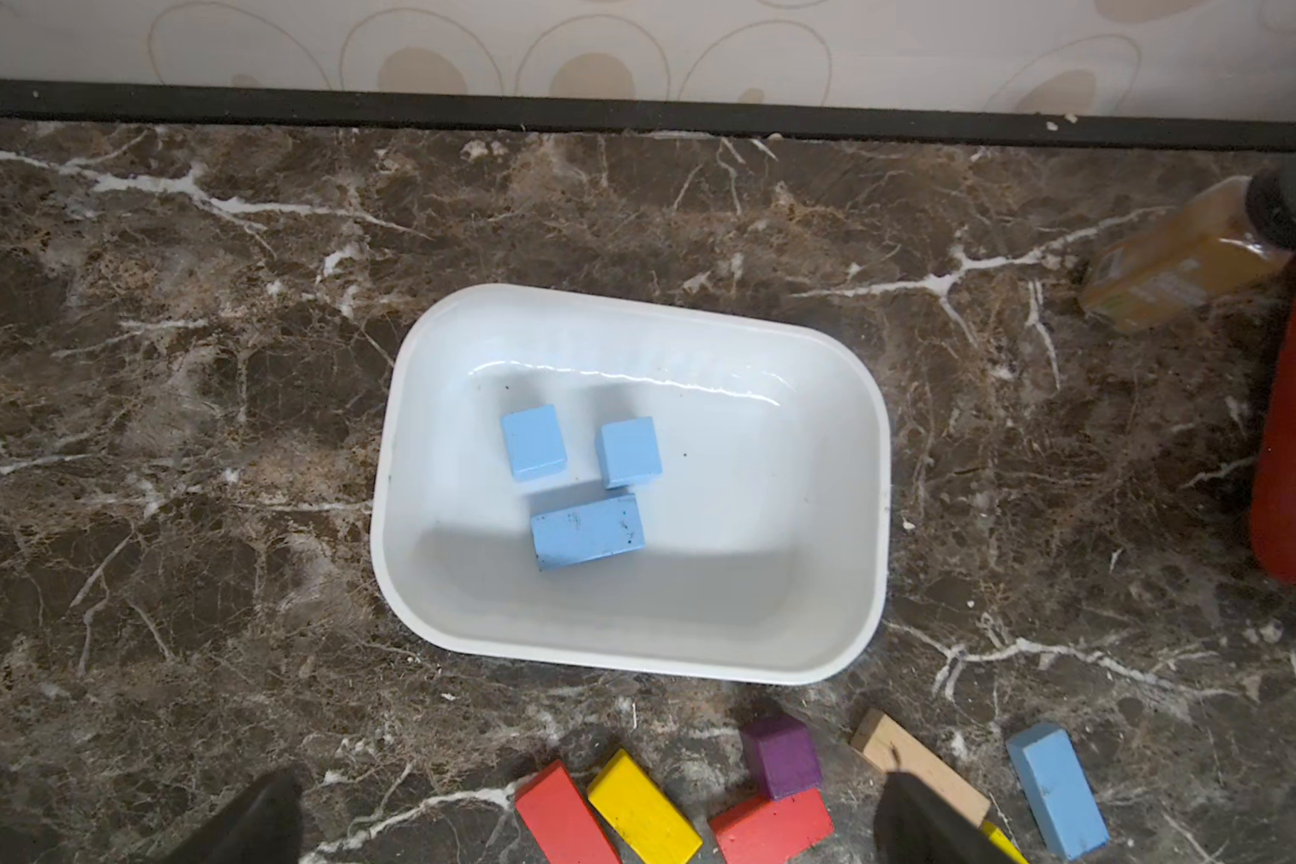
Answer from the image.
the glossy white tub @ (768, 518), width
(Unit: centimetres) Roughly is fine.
Approx. 16 cm.
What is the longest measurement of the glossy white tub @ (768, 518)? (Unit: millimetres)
Approx. 245 mm.
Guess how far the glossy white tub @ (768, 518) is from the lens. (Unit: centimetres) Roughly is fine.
Approx. 34 cm.
